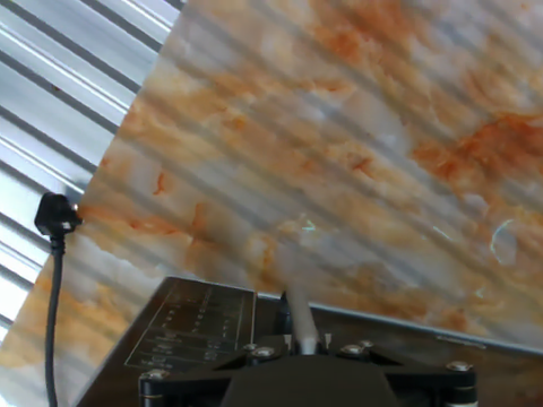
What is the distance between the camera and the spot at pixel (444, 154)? That's 470mm.
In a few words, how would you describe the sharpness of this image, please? Somewhat soft and blurry
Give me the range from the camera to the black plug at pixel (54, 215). It's about 443mm away.
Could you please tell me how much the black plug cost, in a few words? Can't tell from the photo
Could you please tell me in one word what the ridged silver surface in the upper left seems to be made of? Metal
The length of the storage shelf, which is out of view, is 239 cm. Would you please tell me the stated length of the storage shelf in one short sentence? The storage shelf is stated to be 239 cm long.
